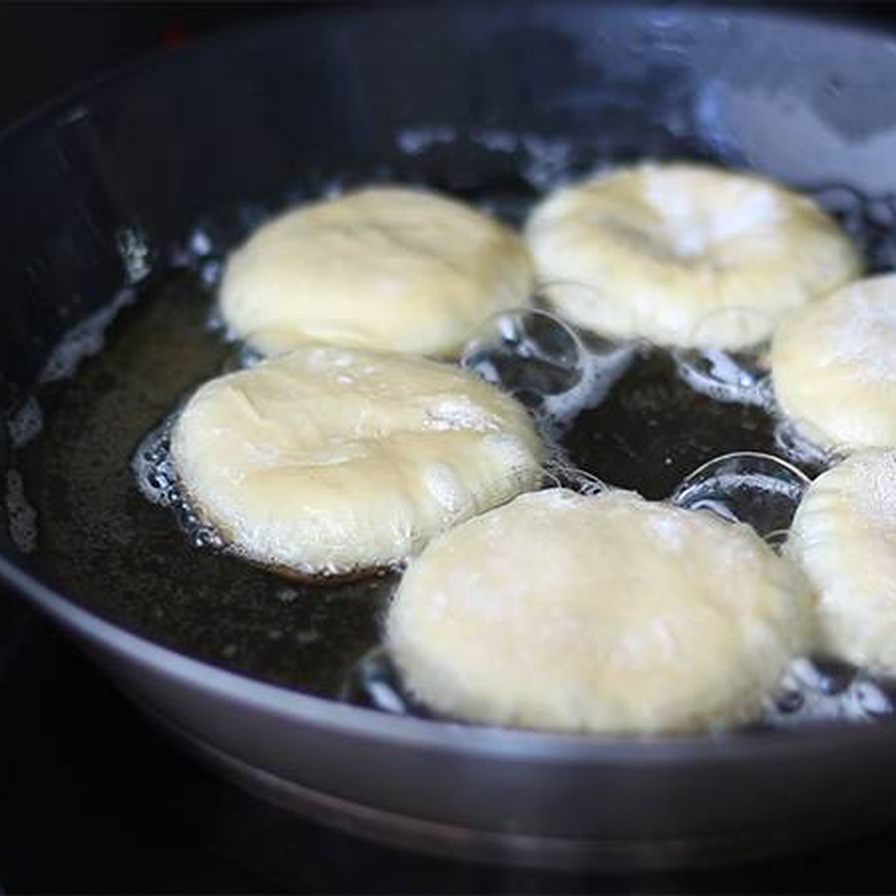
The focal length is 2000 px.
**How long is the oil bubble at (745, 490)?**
around 1.0 inches

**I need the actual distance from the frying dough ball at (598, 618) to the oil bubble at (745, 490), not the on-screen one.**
Roughly 2.6 inches in a straight line.

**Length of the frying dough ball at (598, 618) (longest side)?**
Maybe 3.0 inches.

